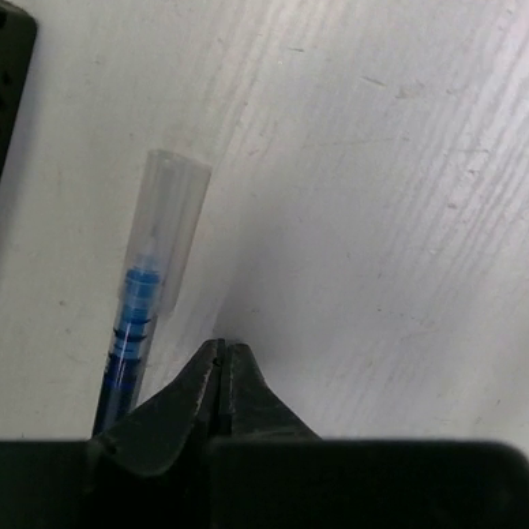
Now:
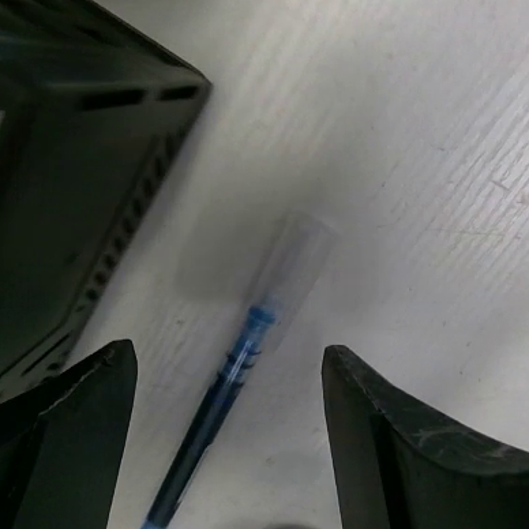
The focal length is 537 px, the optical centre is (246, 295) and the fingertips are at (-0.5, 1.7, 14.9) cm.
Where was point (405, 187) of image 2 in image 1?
[270, 102]
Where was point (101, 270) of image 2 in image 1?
out of view
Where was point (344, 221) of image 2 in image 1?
[212, 153]
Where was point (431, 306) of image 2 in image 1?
[330, 236]
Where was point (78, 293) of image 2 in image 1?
out of view
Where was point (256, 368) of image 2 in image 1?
[153, 341]
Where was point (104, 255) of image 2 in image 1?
out of view
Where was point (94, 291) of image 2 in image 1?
out of view
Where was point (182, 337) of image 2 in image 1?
[68, 320]
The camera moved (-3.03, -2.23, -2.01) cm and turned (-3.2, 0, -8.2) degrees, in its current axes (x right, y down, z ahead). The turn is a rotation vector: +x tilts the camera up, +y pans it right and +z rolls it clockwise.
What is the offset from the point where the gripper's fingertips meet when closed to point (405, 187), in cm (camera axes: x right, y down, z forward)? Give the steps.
Same point in image 1: (270, 102)
Lens distortion: small
With the camera's turn undone = (270, 102) rotated by (3.2, 0, 8.2) degrees = (301, 73)
Disparity in y = 73 - 187 = -114 px
Pixels from centre = 73 - 295 = -222 px
Depth = (focal length × move down - pixels from centre × move ahead) / disparity = (537 × (-2.23) - (-222) × (-2.01)) / (-114) = (-1197.51 - 446.22) / (-114) = -1643.73 / (-114) = 14.4 cm
Right of the camera = (x - centre x) × depth / focal length = (405 - 246) × 14.4 / 537 = 4.3 cm
Down from the camera = (y - centre y) × depth / focal length = (187 - 295) × 14.4 / 537 = -2.9 cm
From the fingertips = (right, down, depth) - fingertips = (4.3, -2.9, 14.4) - (-0.5, 1.7, 14.9) = (4.8, -4.6, -0.5) cm
Between the fingers? no
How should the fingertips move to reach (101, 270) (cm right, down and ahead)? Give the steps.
Same point in image 1: out of view, so can't triangulate
Depth by eye ≈ 15.4 cm
Right of the camera = (x - centre x) × depth / focal length = (101 - 246) × 15.4 / 537 = -4.2 cm
Down from the camera = (y - centre y) × depth / focal length = (270 - 295) × 15.4 / 537 = -0.7 cm
From the fingertips = (right, down, depth) - fingertips = (-4.2, -0.7, 15.4) - (-0.5, 1.7, 14.9) = (-3.7, -2.4, 0.5) cm
Between the fingers? no
